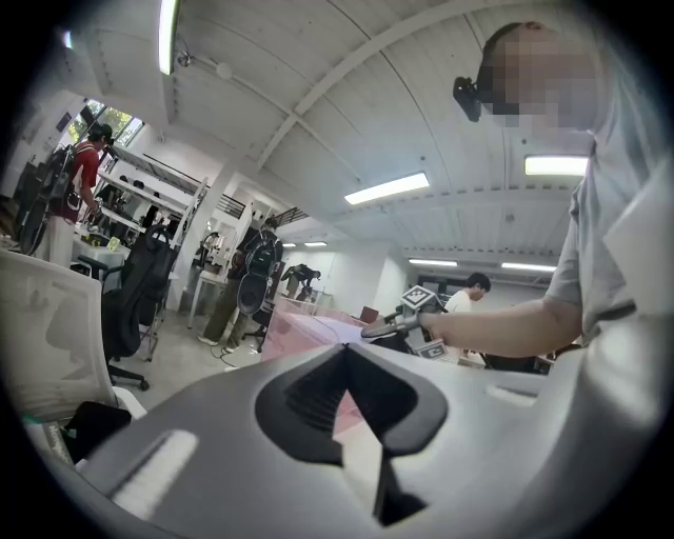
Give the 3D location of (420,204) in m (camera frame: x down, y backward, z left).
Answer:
(-1.006, -2.267, -1.263)

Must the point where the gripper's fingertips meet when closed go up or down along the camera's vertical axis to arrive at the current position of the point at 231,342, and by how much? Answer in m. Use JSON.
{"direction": "down", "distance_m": 0.921}

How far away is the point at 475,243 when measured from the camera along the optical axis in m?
2.795

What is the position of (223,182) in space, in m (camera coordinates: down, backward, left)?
(-1.484, -2.189, 2.025)

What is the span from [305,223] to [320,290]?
218.8 centimetres

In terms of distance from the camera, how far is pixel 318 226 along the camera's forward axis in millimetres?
4378

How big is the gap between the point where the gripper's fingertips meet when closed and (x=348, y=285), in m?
4.405

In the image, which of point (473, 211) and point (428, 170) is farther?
point (473, 211)

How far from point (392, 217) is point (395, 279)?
6.367ft

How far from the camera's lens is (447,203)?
1961mm

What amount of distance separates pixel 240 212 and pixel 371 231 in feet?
23.661

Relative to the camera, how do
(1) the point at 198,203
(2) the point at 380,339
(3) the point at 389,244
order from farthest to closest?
(3) the point at 389,244 → (1) the point at 198,203 → (2) the point at 380,339

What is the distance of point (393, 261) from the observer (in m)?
4.207

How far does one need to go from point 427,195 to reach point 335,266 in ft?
11.322

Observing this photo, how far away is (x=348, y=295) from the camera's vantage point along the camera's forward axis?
4.381 metres

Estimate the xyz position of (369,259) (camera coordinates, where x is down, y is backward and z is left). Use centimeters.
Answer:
(-23.7, -429.5, -77.3)

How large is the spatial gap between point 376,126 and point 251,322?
333.2cm

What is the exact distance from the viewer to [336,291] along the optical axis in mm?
4699

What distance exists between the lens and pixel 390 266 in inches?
162.41

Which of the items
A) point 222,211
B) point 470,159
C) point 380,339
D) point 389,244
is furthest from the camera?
point 222,211

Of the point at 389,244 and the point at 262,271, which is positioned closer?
the point at 262,271

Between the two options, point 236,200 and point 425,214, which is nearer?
point 425,214

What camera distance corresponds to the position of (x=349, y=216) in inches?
133.65

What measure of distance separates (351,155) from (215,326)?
114.59 inches

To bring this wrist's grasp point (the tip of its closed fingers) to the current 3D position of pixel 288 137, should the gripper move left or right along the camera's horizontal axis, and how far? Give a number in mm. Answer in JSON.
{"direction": "left", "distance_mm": 757}

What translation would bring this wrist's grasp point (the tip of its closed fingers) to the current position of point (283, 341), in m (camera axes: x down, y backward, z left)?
(0.156, -0.305, 0.170)

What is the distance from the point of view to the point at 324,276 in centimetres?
522.7
